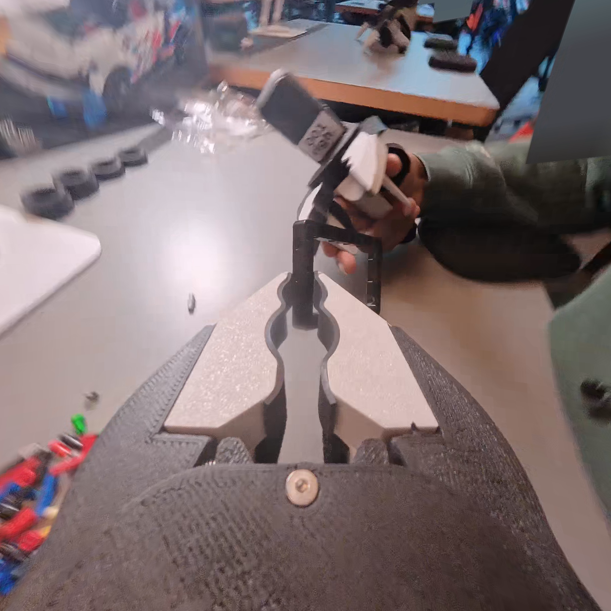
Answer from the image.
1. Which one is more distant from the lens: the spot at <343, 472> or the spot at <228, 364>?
Of the spot at <343, 472> and the spot at <228, 364>, the more remote from the camera is the spot at <228, 364>.
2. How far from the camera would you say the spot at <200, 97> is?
The z-distance from the camera to the spot at <200, 97> is 49.6 cm.
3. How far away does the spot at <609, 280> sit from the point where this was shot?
The scene depth at the spot at <609, 280> is 22.1 cm.
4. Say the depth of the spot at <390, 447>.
The camera is separated from the spot at <390, 447> by 6.2 cm.
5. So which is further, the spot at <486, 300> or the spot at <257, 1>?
Between the spot at <257, 1> and the spot at <486, 300>, the one that lies farther from the camera is the spot at <257, 1>.
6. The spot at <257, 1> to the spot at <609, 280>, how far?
The distance separating the spot at <257, 1> and the spot at <609, 280> is roughly 136.9 cm.
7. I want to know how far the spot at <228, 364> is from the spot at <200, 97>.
The spot at <228, 364> and the spot at <200, 97> sit about 60.3 cm from each other.
